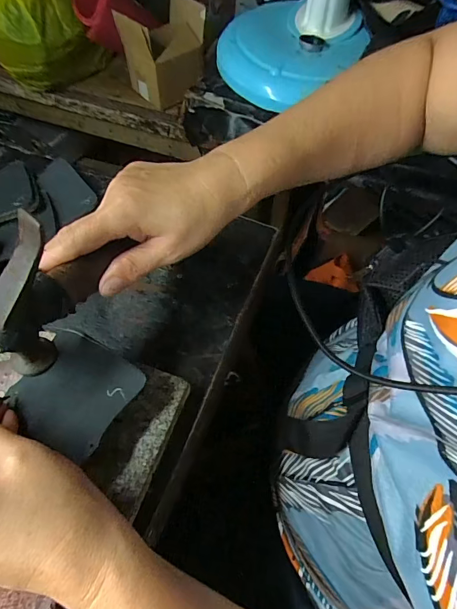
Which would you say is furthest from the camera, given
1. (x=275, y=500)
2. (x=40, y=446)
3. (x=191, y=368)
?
(x=275, y=500)

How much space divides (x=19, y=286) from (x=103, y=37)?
972 mm

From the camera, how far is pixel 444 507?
7.60 inches

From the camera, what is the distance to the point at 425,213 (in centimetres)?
58.3

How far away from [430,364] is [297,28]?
65.2 centimetres

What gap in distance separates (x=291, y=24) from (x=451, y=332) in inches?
25.84

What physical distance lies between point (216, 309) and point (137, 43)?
2.525ft

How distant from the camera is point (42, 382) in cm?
25.0

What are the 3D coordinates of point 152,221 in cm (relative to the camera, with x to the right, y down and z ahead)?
(-4.9, -5.2, 23.5)

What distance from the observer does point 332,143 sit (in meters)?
0.289

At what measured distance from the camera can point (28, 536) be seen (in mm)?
157

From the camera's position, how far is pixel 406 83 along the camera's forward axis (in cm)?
28.9

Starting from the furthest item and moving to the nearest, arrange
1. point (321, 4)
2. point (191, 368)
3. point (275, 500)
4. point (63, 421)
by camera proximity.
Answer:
point (321, 4), point (275, 500), point (191, 368), point (63, 421)

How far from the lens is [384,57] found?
0.993 feet

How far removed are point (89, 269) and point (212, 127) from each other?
1.669 ft

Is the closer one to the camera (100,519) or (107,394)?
(100,519)

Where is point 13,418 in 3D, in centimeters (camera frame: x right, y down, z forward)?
(-13.9, 7.4, 22.9)

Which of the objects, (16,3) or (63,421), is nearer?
(63,421)

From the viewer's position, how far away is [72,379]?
25.2 centimetres

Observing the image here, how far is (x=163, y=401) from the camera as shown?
0.269 metres

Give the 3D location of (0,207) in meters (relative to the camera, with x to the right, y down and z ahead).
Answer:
(-0.231, -0.097, 0.368)

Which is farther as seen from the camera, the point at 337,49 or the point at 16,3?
the point at 16,3

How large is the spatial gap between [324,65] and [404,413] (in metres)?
0.564
